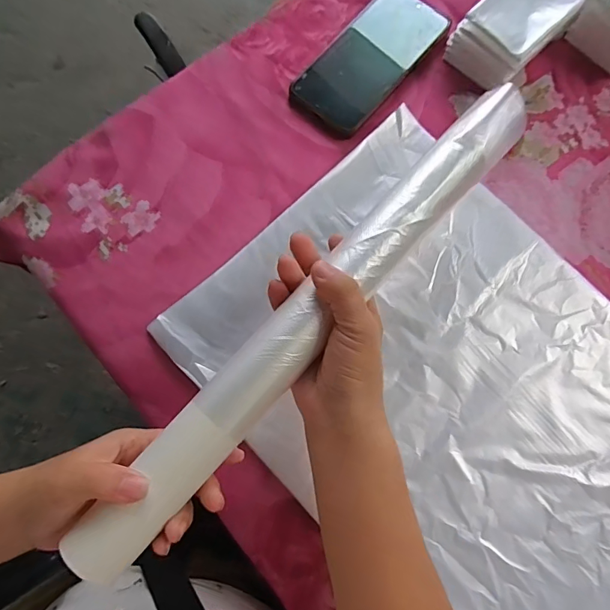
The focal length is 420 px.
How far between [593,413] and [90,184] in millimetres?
476

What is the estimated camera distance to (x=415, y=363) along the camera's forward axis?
35.2 cm

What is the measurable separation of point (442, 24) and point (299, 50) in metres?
0.136

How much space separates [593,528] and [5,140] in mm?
1276

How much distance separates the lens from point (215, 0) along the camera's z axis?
121.3 cm

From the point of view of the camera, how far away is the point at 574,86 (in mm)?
437

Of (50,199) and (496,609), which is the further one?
(50,199)

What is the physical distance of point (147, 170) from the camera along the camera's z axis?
1.307ft

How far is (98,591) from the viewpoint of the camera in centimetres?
33.4

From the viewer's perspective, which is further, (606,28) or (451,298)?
(606,28)

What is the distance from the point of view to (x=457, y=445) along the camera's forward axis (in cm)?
33.5

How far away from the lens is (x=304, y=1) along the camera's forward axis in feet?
1.495

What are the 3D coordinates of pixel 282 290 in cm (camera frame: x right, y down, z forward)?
(-1.6, -0.7, 28.7)

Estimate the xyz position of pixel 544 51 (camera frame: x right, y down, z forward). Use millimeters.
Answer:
(229, -238, 449)

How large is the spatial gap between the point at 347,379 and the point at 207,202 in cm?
22.4

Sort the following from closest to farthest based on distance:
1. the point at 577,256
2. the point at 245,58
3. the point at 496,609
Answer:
the point at 496,609 → the point at 577,256 → the point at 245,58

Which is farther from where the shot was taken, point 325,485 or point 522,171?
point 522,171

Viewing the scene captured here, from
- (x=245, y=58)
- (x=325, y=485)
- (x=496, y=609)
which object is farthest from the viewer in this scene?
(x=245, y=58)

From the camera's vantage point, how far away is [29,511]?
22.0cm

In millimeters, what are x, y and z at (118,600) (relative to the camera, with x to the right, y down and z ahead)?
(-157, 249, 324)

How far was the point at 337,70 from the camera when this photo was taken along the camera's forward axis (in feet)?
1.387

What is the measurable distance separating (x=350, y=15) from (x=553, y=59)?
0.199m

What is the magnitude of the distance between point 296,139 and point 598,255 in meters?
0.288
